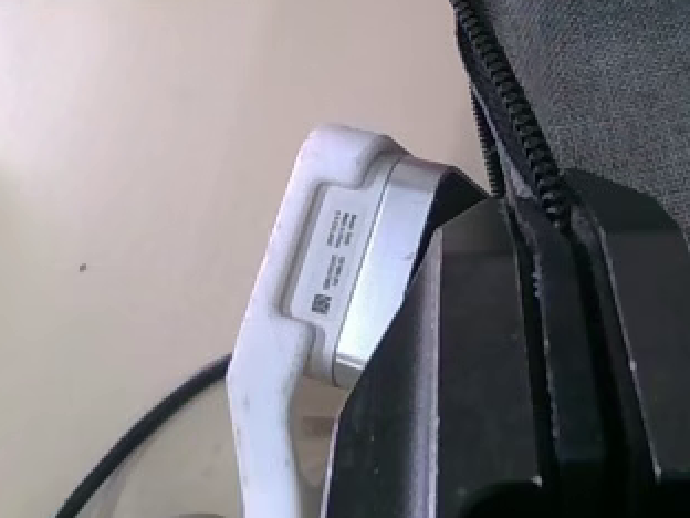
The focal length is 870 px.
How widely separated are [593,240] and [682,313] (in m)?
0.012

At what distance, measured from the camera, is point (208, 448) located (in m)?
0.258

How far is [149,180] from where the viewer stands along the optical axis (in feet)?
1.010

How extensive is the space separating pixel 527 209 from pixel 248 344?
7.4cm

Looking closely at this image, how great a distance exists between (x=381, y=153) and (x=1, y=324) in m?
0.218

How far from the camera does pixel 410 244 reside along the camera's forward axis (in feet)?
0.451

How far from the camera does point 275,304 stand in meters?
0.146

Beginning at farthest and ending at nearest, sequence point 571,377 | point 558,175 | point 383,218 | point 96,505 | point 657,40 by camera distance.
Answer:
1. point 96,505
2. point 383,218
3. point 657,40
4. point 558,175
5. point 571,377

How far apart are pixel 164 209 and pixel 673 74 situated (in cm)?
21.5

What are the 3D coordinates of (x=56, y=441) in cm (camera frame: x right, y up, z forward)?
(-8.7, -5.5, 28.6)

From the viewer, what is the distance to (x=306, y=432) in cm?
14.5

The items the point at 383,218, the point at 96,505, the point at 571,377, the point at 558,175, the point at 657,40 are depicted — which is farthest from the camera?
the point at 96,505

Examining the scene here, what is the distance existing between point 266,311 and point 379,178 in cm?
2.9

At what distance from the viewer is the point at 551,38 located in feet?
0.395

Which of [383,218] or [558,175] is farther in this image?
[383,218]

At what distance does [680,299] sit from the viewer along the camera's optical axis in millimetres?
67

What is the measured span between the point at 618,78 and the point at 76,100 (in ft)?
0.882

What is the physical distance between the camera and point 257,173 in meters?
0.286

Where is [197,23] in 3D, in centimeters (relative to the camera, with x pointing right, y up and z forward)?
(-5.5, 8.8, 32.6)

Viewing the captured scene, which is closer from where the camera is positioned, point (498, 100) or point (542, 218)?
point (542, 218)

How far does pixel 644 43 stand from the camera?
0.375 ft

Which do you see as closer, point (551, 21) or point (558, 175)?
point (558, 175)

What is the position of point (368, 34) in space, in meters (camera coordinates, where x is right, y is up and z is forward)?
(0.008, 0.074, 0.286)
